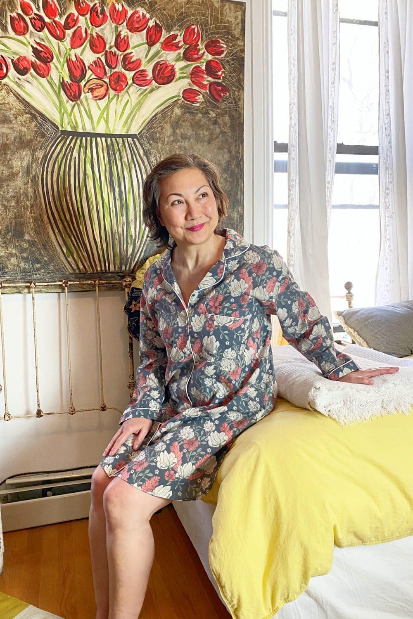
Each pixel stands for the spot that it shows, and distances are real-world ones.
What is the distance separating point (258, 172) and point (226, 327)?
3.99 feet

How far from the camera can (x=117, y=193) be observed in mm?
2197

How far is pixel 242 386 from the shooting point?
1510 millimetres

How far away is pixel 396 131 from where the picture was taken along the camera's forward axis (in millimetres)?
2807

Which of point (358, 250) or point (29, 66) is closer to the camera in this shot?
point (29, 66)

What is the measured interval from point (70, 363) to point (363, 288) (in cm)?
171

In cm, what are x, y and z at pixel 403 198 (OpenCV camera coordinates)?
(112, -63, 287)

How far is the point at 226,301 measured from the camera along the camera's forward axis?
1.48 m

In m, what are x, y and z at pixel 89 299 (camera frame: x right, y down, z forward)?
(-0.52, -0.04, 2.24)

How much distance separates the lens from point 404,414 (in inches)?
54.6

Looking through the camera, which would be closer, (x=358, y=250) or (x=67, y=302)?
(x=67, y=302)

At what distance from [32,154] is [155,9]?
82cm

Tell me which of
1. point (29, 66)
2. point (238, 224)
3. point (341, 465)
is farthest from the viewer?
point (238, 224)

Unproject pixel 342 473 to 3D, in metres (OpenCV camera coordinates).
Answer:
(0.34, 0.41, 1.25)

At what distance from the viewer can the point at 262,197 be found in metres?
2.46

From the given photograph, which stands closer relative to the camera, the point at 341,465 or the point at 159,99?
the point at 341,465

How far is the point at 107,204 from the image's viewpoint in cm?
219

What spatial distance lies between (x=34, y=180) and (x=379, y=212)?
1880 mm

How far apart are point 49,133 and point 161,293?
959mm

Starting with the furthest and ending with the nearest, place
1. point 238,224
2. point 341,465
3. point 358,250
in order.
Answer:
1. point 358,250
2. point 238,224
3. point 341,465

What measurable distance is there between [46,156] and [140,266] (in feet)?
1.97

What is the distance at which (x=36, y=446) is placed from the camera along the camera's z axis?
2.22 metres

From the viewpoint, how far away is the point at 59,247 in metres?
2.15
